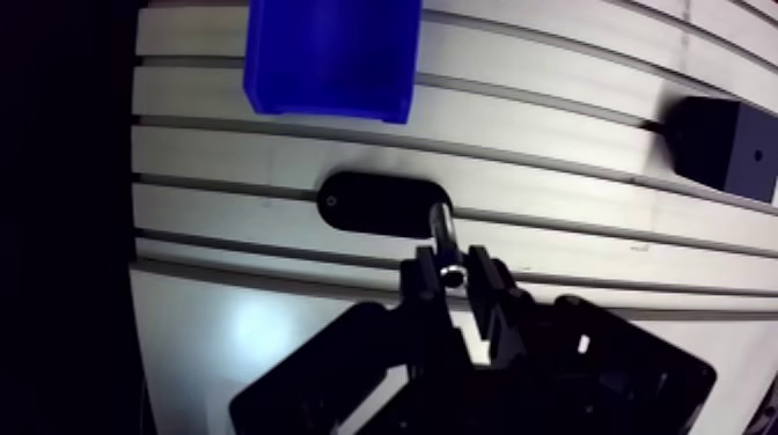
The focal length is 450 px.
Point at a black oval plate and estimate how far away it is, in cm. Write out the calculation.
Pixel: (371, 203)
Edges: (380, 234), (387, 175)
Size in the image = √((387 − 380)² + (234 − 175)²) = 59 px
True size ≈ 4.4 cm
Depth = focal length × true size / size in the image = 450 × 4.4 / 59 = 33.6 cm
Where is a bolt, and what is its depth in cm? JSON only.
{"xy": [445, 231], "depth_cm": 19.0}
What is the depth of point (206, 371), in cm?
38.4
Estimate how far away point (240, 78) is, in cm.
31.8
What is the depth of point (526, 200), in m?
0.346
